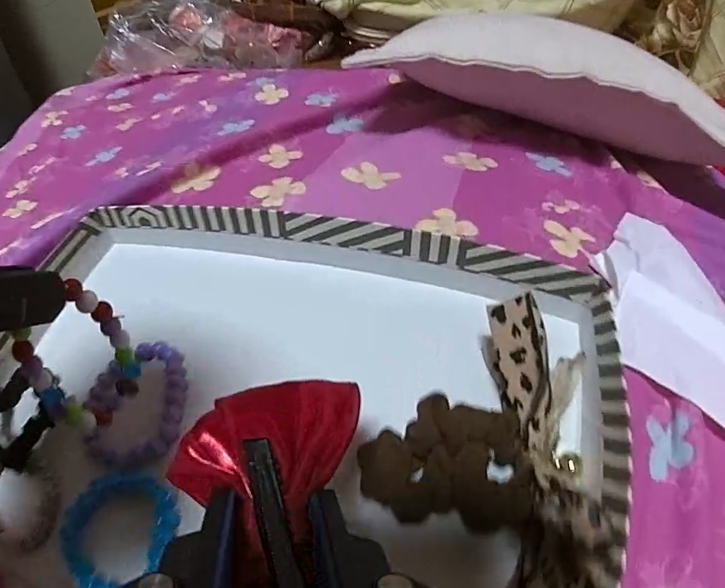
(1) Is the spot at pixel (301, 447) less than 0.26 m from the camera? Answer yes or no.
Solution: Yes
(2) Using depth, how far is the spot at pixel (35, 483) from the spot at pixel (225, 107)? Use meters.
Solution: 0.462
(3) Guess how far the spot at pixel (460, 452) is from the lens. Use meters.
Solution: 0.161
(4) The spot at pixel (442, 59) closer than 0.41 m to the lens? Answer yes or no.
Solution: Yes
